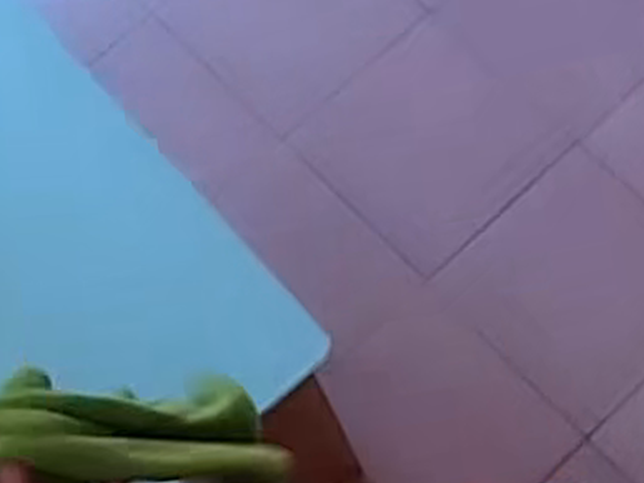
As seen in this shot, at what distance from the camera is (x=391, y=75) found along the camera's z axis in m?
1.82

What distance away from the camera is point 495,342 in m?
1.68

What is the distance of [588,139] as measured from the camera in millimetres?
1715

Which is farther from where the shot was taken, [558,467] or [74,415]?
[558,467]

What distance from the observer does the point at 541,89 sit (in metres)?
1.80

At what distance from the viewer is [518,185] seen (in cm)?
169.7

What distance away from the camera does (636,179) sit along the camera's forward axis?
5.515ft

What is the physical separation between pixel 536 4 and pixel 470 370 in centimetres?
63.5

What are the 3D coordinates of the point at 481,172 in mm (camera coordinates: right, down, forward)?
(243, -105, 1716)

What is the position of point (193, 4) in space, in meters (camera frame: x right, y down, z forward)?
(-0.206, -0.381, 1.828)

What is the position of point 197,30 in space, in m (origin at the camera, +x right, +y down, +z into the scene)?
(-0.197, -0.333, 1.797)

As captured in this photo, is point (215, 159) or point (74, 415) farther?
point (215, 159)

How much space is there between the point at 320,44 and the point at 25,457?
1.34 metres

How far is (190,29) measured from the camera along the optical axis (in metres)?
1.80

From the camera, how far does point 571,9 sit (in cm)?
187.0

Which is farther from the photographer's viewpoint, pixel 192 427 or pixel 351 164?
pixel 351 164

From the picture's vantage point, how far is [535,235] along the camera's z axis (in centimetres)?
169.3

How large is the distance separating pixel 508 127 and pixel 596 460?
52.3cm

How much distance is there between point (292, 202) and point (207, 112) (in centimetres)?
18.7

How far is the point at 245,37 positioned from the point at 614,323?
727mm

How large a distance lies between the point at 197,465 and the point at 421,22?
1.38 meters
